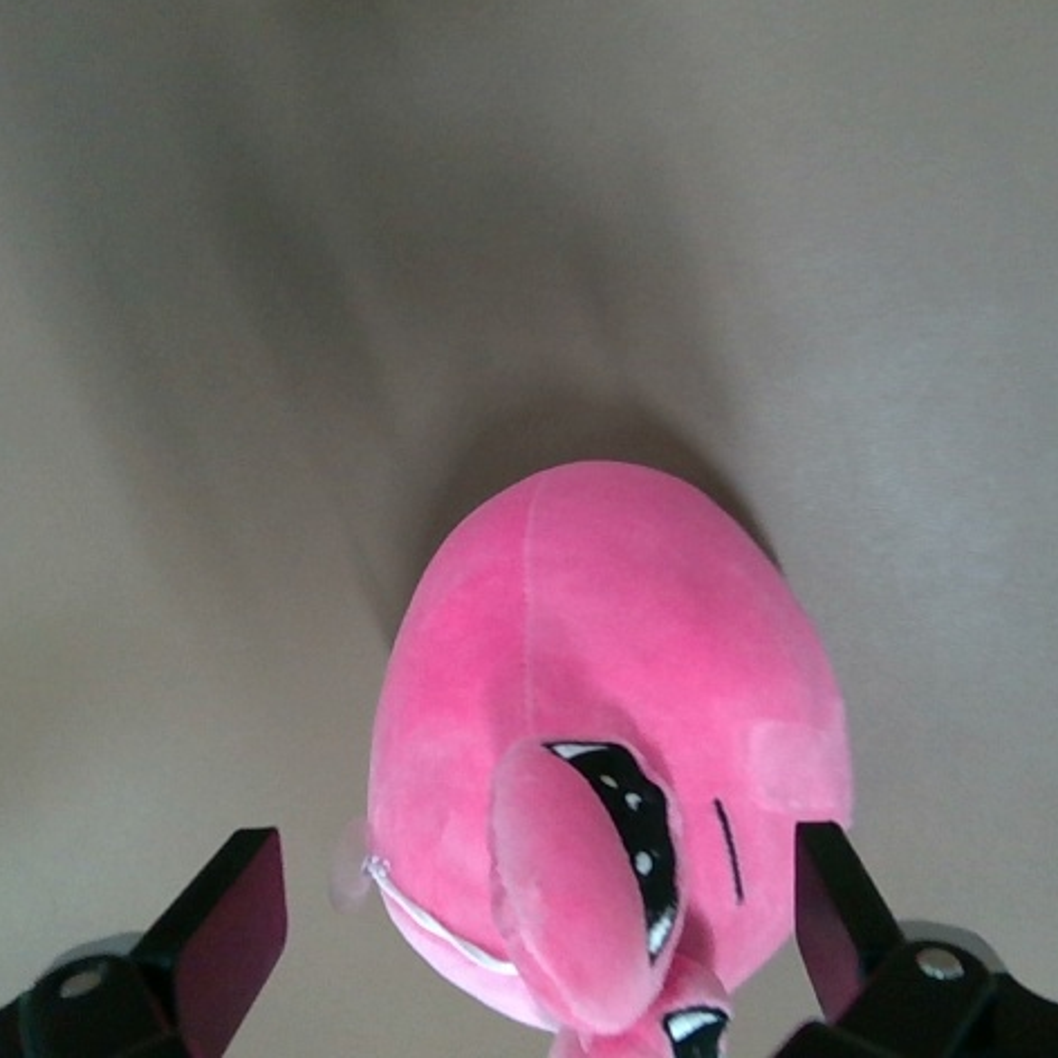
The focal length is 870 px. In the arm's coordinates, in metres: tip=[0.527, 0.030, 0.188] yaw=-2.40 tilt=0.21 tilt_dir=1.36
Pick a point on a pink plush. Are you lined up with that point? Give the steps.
Pink plush: pixel (608, 734)
Spot straight below the gripper: (575, 746)
Offset right in the image ≈ 0.005 m
Offset up in the image ≈ -0.008 m
Image right, in the arm's axes = (cos(yaw), sin(yaw)) = (cos(-2.40), sin(-2.40)) = (-0.737, -0.675)
Image up, in the arm's axes = (-sin(yaw), cos(yaw)) = (0.675, -0.737)
Move = offset right × image right + offset up × image up = 0.005 × (-0.737, -0.675) + (-0.008) × (0.675, -0.737) = (-0.009, 0.003) m
Goal = tip + move = (0.527, 0.030) + (-0.009, 0.003) = (0.518, 0.033) m
Distance to move = √((-0.009)² + 0.003²) = 0.009 m
Lined up (within 0.02 m)? 0.009 < 0.02, so yes
